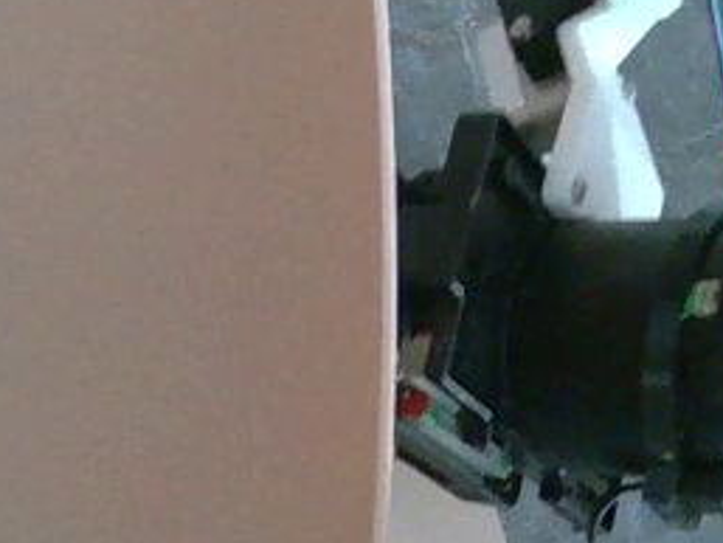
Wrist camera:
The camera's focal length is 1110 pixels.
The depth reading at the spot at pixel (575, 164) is 0.251m.
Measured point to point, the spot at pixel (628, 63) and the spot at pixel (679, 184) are 0.051m apart.
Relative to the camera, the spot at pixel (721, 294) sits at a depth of 0.206m.
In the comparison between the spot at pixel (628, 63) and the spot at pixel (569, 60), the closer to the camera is the spot at pixel (569, 60).
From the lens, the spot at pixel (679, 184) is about 0.437m away.
